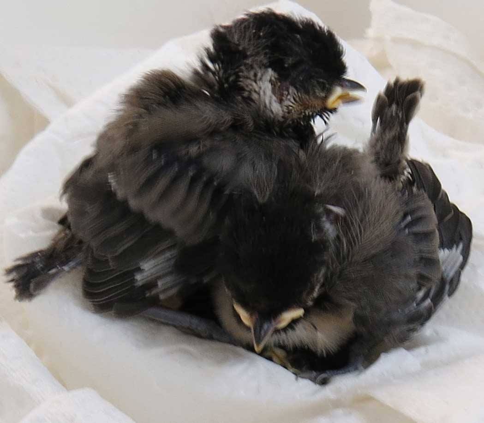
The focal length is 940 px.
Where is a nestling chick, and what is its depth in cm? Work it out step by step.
Position in the image: (188, 160)
Edge pixels: (28, 298), (321, 27)
Apparent size = sqrt((321 - 28)^2 + (298 - 27)^2) = 399 px
Actual size: about 6.9 cm
Distance = focal length * actual size / apparent size = 940 * 6.9 / 399 = 16.3 cm
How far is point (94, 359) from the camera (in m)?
0.171
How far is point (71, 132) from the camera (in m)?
0.224
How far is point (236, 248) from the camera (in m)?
0.142
